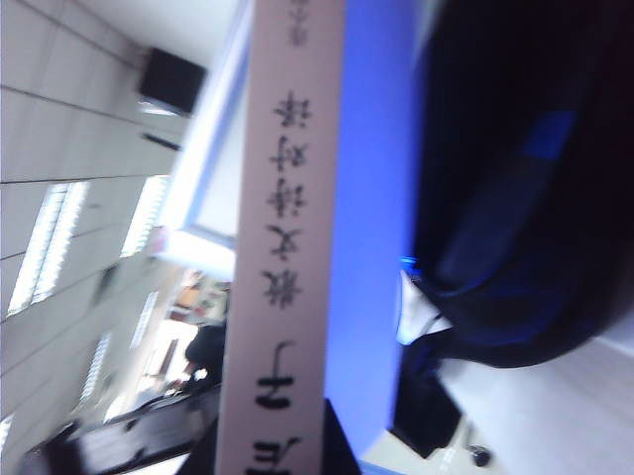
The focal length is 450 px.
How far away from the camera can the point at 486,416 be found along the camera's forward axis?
1.524 ft

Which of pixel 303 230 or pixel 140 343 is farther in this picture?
pixel 140 343

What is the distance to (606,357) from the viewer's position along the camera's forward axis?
33.8cm

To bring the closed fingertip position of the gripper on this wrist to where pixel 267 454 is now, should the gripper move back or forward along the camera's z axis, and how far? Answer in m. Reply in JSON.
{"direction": "back", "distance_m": 0.024}

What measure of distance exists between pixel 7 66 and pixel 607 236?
3673 mm

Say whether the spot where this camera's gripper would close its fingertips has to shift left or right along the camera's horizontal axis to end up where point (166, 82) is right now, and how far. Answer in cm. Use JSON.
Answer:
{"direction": "left", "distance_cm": 141.4}

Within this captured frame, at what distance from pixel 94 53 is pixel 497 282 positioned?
4306 mm

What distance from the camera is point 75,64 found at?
3591 mm

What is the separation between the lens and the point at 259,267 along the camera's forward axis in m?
0.073

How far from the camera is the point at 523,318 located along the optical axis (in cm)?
29.1

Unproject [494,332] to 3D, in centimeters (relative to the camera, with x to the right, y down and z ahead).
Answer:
(11.7, 6.5, 30.7)

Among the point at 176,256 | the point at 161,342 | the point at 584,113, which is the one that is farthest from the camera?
the point at 161,342

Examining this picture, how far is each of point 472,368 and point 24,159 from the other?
3874 millimetres

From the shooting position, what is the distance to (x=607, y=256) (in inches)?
10.54

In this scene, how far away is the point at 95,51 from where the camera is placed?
377.5 centimetres

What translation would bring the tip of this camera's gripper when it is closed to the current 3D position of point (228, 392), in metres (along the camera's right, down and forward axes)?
(-0.006, -0.012, -0.024)

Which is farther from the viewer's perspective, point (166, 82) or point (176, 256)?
point (166, 82)

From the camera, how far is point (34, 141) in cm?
347.1

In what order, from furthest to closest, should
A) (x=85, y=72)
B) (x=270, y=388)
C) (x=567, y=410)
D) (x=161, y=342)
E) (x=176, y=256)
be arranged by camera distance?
1. (x=161, y=342)
2. (x=85, y=72)
3. (x=176, y=256)
4. (x=567, y=410)
5. (x=270, y=388)

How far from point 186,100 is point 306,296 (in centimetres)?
443.0

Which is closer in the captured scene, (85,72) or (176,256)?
(176,256)

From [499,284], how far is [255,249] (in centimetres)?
25.0

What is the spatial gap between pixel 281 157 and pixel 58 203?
4630 mm

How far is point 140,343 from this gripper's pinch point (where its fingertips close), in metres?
6.831

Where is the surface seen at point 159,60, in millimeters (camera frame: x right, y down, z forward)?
(-1475, -1590, 4105)

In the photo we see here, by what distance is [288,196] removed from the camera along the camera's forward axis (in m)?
0.074

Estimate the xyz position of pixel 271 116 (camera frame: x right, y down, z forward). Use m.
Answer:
(-0.008, -0.020, 0.074)
